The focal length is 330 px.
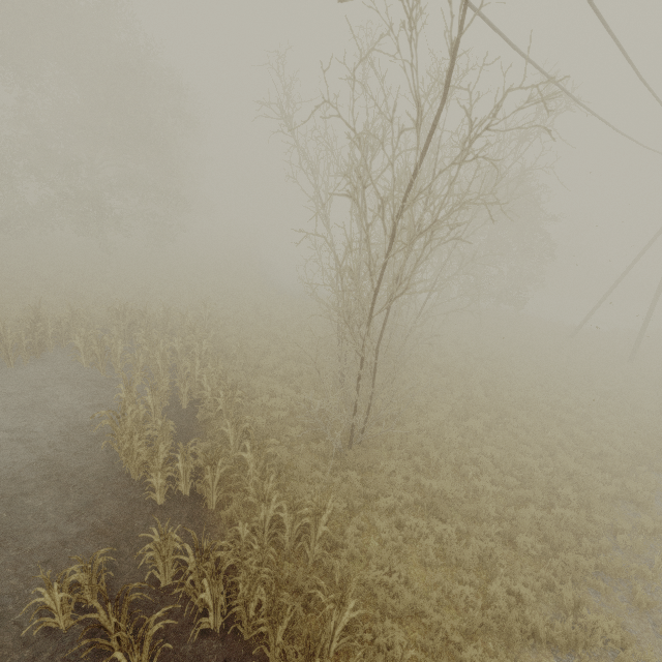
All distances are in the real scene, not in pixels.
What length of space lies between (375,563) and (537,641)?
3182 millimetres

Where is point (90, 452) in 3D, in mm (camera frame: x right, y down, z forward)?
(-6602, 3336, 9086)

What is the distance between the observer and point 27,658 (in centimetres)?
519

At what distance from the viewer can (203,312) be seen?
657 inches

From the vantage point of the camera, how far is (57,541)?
684 cm

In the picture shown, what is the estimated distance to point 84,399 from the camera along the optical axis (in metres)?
11.1

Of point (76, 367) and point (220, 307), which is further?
point (220, 307)

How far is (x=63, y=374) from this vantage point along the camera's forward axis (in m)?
12.2

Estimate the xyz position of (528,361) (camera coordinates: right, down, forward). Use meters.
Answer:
(11.38, 1.76, 19.11)

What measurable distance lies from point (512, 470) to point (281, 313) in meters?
14.2

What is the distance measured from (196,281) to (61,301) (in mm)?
8505

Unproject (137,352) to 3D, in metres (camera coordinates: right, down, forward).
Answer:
(-6.97, 0.76, 11.89)

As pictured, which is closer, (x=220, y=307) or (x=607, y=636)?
(x=607, y=636)

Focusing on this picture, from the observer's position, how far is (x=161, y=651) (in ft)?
17.9

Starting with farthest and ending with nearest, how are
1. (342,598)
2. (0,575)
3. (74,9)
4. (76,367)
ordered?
(74,9)
(76,367)
(0,575)
(342,598)

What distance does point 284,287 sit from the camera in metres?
28.2

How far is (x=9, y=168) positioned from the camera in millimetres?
24016

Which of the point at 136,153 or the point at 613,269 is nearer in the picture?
the point at 136,153

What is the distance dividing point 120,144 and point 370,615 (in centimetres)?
2866

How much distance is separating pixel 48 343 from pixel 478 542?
53.5ft

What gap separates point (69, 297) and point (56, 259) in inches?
406

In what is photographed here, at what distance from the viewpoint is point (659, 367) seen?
68.3 ft

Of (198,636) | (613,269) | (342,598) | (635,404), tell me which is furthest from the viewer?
(613,269)
